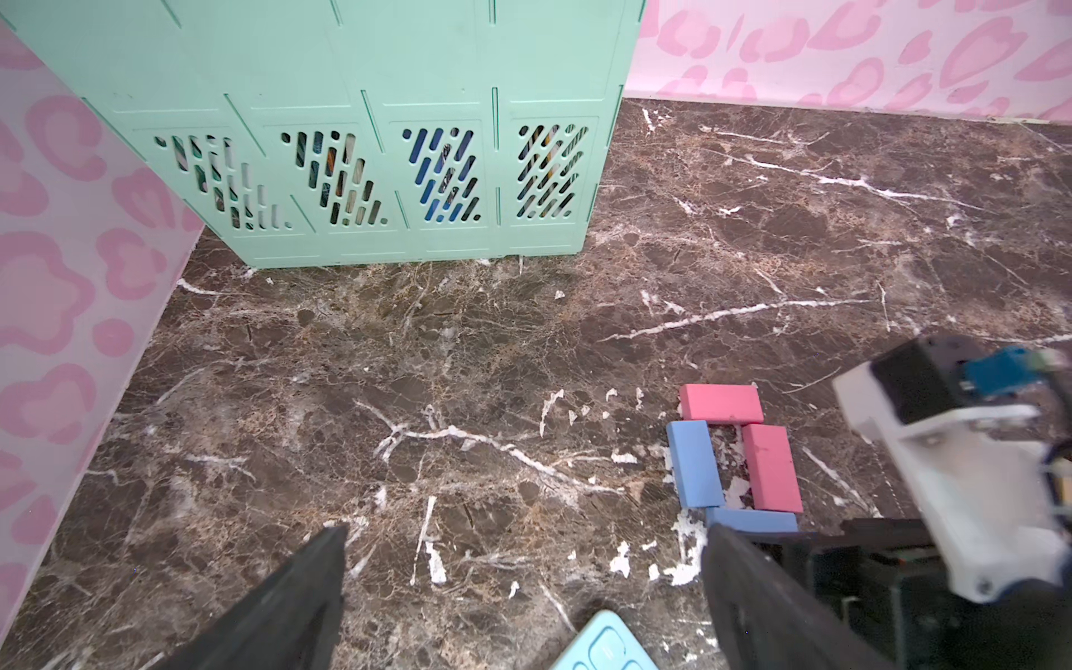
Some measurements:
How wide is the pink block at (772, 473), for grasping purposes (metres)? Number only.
0.034
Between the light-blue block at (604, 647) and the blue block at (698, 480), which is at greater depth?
blue block
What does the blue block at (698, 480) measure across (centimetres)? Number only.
3.4
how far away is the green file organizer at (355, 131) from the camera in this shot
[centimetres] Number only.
25.1
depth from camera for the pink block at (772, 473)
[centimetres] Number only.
28.9
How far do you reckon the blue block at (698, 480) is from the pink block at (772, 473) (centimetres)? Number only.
5.9
